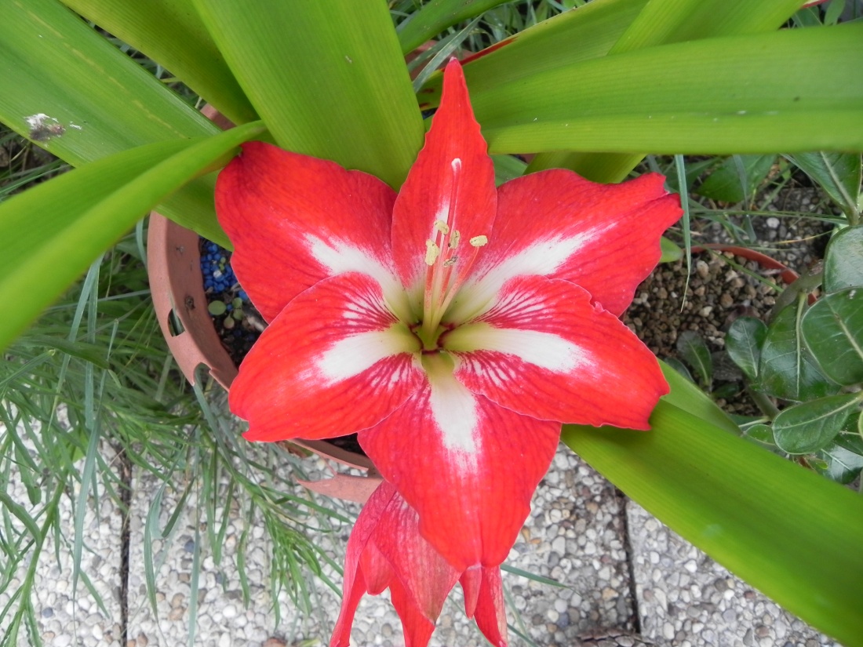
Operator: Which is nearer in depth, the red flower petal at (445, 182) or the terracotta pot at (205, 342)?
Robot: the red flower petal
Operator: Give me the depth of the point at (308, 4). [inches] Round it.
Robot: approx. 10 inches
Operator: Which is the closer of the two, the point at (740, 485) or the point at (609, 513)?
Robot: the point at (740, 485)
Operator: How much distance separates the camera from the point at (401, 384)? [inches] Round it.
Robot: approx. 11 inches
